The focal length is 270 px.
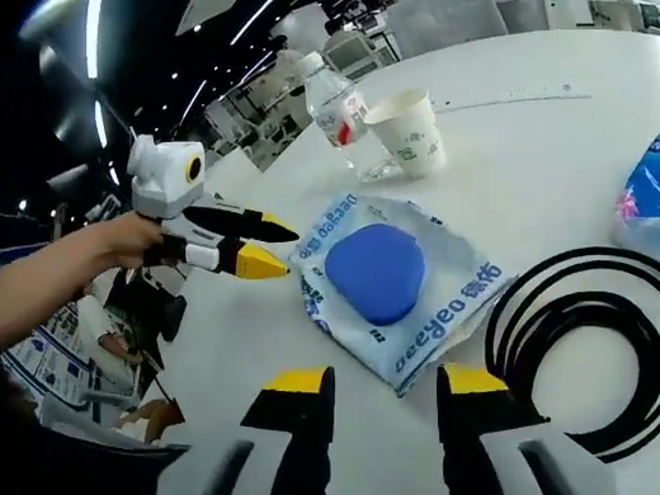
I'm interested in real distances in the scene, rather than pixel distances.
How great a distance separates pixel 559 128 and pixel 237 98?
566.4cm

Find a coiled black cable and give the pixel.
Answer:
(598, 333)

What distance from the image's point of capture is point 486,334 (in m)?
0.135

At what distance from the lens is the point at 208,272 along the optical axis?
0.510 m

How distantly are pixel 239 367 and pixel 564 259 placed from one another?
12.68 inches

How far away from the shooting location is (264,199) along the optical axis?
22.02 inches

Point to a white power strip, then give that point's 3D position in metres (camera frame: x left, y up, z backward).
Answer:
[522, 98], at (-0.265, 0.221, -0.269)

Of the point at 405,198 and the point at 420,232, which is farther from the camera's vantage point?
the point at 405,198

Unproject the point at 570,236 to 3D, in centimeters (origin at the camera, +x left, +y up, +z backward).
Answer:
(-17.1, 0.8, -13.6)

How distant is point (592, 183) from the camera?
0.460ft

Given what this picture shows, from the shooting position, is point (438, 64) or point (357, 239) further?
point (438, 64)

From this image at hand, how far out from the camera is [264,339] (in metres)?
0.272

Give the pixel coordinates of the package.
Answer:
[443, 300]

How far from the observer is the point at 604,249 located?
108 mm

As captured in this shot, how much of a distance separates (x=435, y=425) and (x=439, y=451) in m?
0.017

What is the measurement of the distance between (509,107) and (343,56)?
269.2 centimetres

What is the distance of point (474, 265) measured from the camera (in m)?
0.167

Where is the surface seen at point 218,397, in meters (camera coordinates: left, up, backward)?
(0.138, -0.171, -0.259)

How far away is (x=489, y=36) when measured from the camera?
62.3cm

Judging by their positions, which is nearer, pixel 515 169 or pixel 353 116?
pixel 515 169
